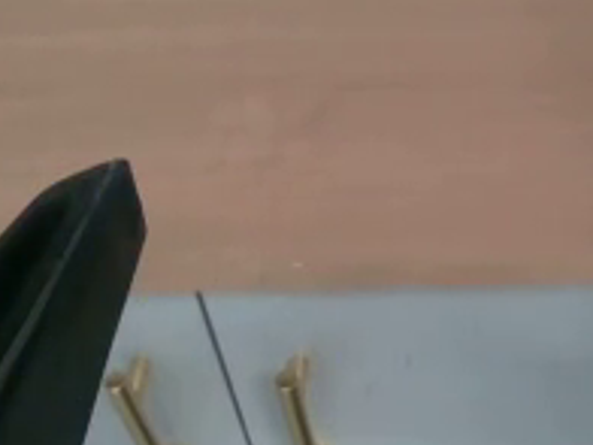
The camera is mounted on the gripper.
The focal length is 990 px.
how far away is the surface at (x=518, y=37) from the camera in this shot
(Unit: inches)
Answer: approx. 19.5 in
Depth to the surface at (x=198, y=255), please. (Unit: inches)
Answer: approx. 16.5 in
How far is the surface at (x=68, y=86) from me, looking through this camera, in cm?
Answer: approx. 50.4 cm
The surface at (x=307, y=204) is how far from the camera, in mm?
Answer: approx. 433 mm
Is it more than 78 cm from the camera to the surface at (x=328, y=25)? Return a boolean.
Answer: false
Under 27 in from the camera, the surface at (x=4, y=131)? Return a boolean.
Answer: true
